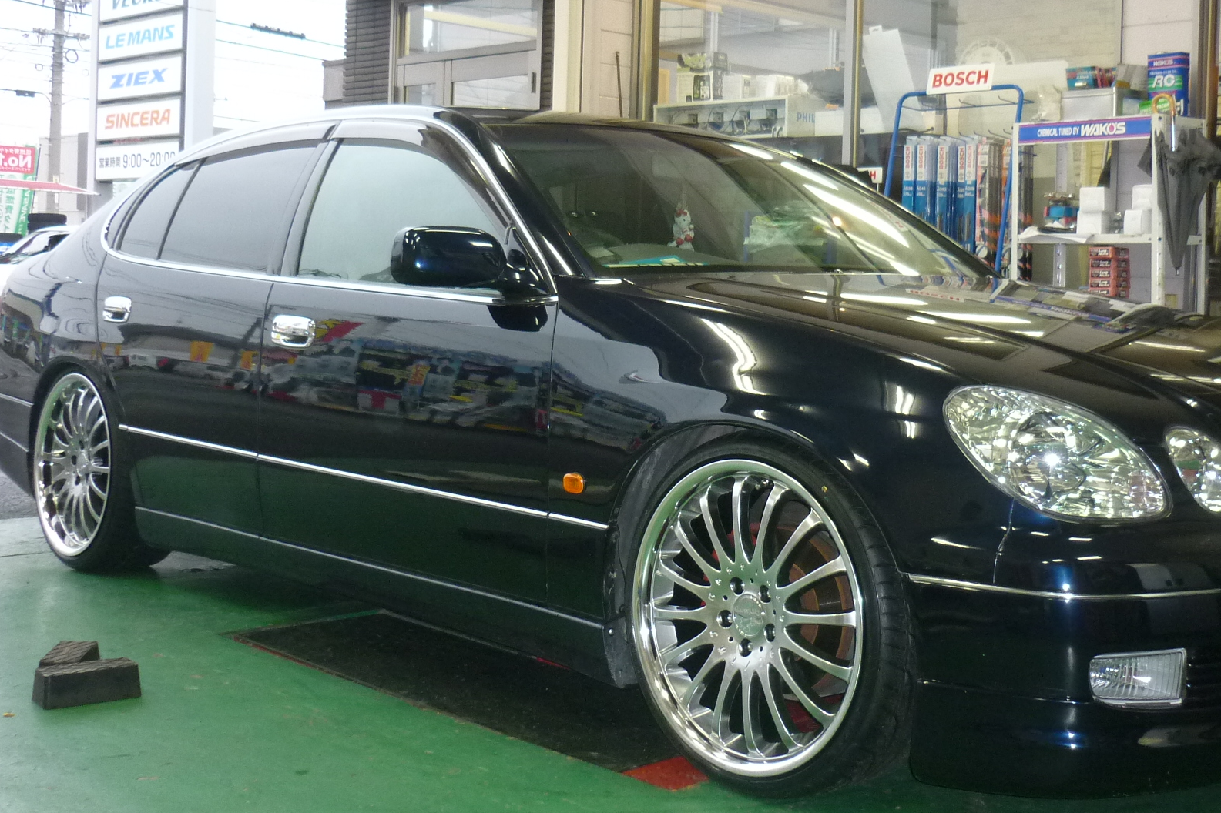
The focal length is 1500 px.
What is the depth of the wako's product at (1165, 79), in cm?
462.3
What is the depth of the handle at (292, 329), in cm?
371.2
